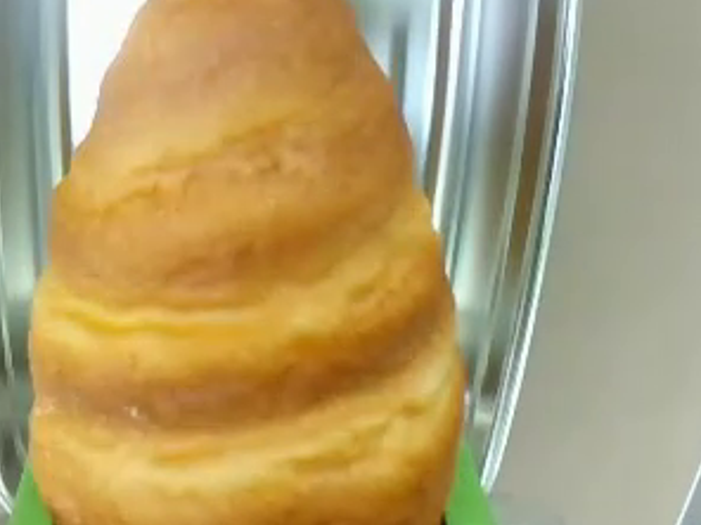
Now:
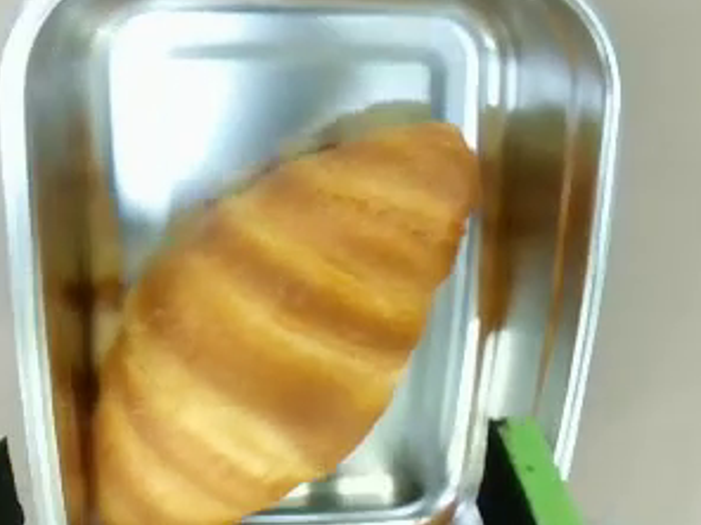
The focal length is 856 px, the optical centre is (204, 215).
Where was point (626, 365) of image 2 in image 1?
[604, 262]
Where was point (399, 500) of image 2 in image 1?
hidden
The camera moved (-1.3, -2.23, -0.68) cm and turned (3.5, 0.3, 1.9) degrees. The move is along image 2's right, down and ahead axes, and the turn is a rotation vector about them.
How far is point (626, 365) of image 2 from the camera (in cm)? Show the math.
Match in image 1: (604, 262)
Lens distortion: too large to triangulate
Depth ≈ 24.1 cm
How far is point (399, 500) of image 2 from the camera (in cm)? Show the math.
Match in image 1: hidden, so can't triangulate
Depth ≈ 25.2 cm
